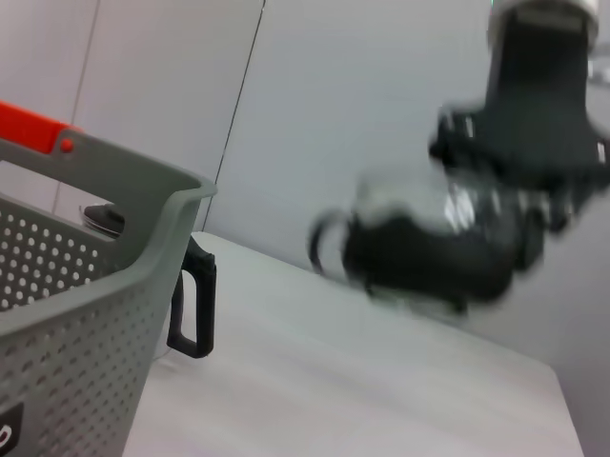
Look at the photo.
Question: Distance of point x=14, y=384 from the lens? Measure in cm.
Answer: 22.0

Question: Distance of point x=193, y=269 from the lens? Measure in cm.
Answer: 48.7

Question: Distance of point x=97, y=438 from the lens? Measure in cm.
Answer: 31.5

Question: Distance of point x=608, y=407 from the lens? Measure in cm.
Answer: 84.4

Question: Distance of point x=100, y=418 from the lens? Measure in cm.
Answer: 30.8

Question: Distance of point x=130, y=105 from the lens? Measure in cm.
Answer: 69.1

